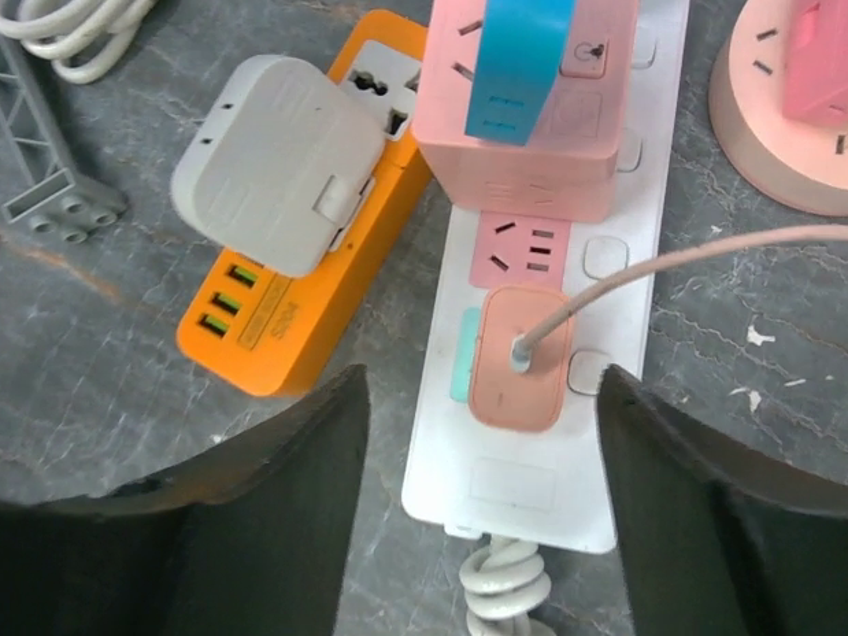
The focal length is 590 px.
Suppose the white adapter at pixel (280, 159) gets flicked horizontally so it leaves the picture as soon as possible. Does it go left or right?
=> left
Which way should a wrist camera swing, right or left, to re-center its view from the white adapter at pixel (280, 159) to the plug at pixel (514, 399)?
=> right
